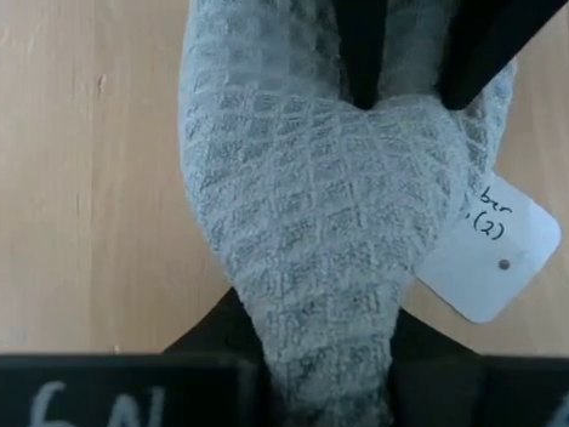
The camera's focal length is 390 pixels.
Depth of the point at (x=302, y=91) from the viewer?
8.8cm.
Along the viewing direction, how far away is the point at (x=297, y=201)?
7.6cm.
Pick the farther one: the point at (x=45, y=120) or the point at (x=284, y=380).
The point at (x=45, y=120).
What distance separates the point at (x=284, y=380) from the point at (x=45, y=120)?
9.7cm.
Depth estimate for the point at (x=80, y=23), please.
10.9cm.
